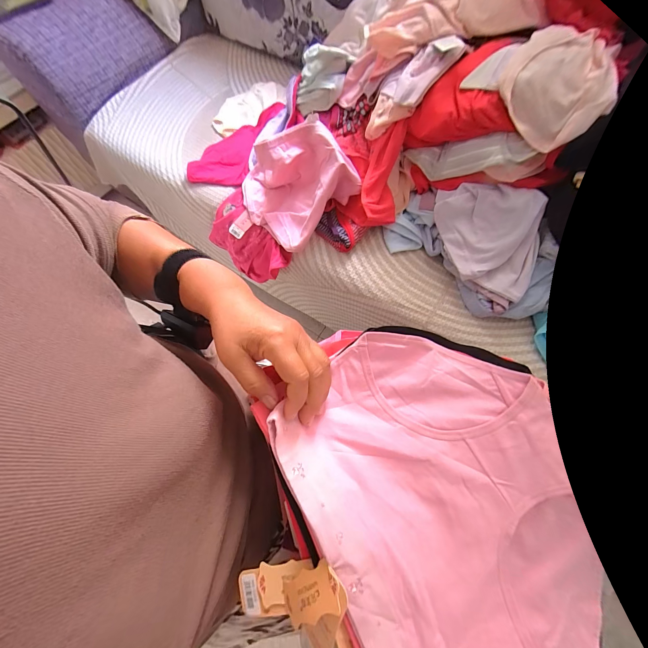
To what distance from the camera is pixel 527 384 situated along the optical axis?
27.2cm

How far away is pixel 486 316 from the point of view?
483 millimetres

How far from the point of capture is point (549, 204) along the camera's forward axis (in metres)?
0.438

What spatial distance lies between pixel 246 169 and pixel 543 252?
1.943 feet

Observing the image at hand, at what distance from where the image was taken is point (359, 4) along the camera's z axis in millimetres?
621

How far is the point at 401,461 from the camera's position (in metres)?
0.272

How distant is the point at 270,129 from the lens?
67.8cm

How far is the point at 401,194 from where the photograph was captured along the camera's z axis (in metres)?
0.566

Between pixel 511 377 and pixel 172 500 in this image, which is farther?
pixel 511 377

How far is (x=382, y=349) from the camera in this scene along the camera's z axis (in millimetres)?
305

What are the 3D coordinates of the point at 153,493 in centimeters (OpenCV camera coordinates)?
(-11.5, 11.4, 19.7)

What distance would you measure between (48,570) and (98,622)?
0.047 metres

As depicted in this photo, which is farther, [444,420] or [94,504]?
[444,420]

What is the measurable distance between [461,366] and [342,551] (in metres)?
0.198

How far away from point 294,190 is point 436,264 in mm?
322

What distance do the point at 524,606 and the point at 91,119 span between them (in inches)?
46.83

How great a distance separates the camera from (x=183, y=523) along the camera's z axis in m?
0.226

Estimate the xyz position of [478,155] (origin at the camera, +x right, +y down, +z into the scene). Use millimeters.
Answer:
(238, -260, 452)

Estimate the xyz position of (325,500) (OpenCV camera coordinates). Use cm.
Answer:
(0.1, 14.4, 24.0)

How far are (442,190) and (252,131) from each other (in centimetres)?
45.7

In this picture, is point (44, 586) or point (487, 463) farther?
point (487, 463)

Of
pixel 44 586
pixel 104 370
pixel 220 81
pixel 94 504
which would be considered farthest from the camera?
pixel 220 81

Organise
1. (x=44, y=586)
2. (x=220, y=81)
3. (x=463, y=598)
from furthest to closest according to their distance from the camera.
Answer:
(x=220, y=81) → (x=463, y=598) → (x=44, y=586)
